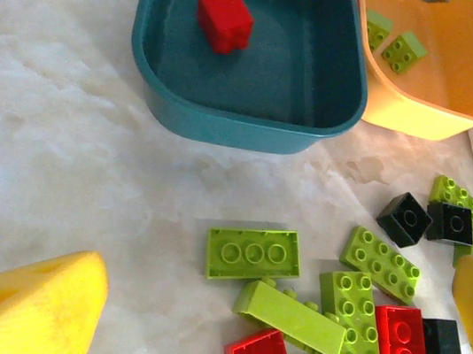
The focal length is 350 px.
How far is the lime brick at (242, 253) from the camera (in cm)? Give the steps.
True span ≈ 6.3 cm
Edges: (206, 253), (298, 253)
Span in the image = 298 − 206 = 92 px
Distance = focal length × true span / span in the image = 350 × 6.3 / 92 = 24.0 cm
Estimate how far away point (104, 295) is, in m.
0.094
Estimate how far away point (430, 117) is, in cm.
29.8
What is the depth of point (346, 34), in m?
0.292
